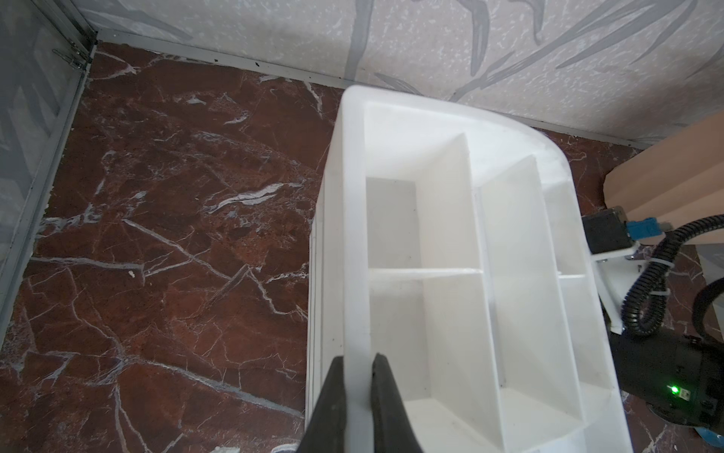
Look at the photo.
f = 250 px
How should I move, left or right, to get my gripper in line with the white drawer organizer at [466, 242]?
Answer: Right.
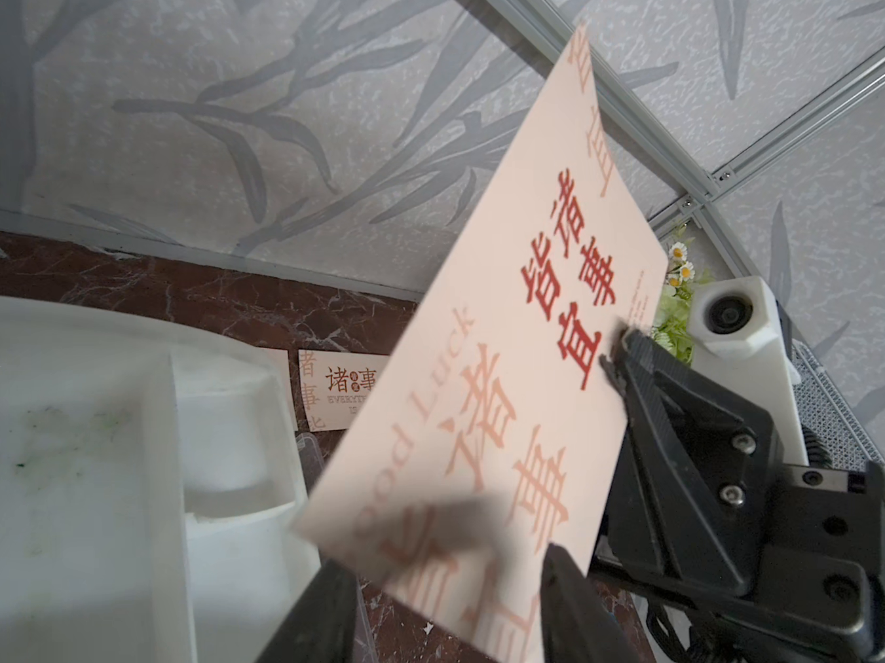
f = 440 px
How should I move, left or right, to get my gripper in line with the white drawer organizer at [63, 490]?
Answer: Left.
